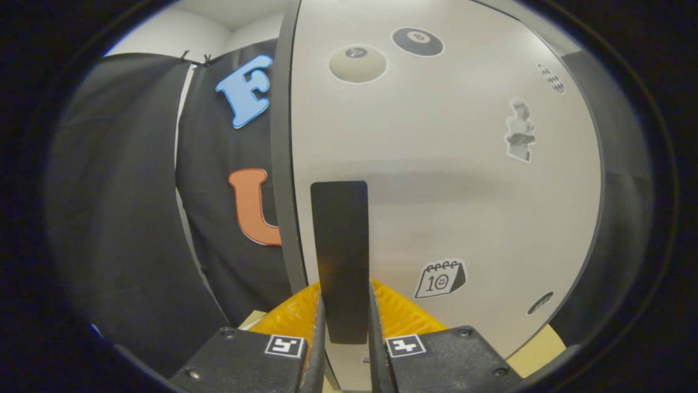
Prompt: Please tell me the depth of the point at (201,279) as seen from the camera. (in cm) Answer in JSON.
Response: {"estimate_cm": 74.8}

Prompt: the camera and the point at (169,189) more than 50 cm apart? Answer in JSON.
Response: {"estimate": true}

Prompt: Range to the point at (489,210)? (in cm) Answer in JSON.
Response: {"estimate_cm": 13.7}

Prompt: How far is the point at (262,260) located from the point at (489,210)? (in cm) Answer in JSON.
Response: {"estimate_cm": 81.0}

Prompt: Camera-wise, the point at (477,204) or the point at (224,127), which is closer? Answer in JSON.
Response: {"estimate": "point at (477,204)"}

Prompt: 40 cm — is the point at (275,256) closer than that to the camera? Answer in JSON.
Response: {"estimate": false}

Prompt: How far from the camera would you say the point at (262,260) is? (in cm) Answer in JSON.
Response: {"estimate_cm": 73.7}

